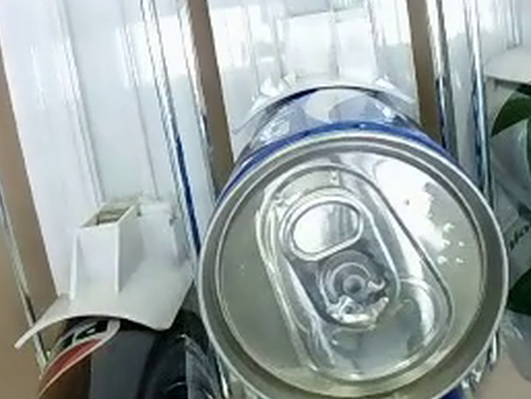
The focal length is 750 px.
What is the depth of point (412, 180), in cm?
11.6
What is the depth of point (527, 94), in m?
0.194
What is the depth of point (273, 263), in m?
0.120
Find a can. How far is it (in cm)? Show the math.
Position in the image: (354, 267)
Endpoints: (219, 201), (497, 319)
Size in the image = sqrt((497 - 219)**2 + (319 - 201)**2) = 302 px
True size ~ 5.0 cm
Distance from the camera = focal length * true size / size in the image = 750 * 5.0 / 302 = 12.4 cm
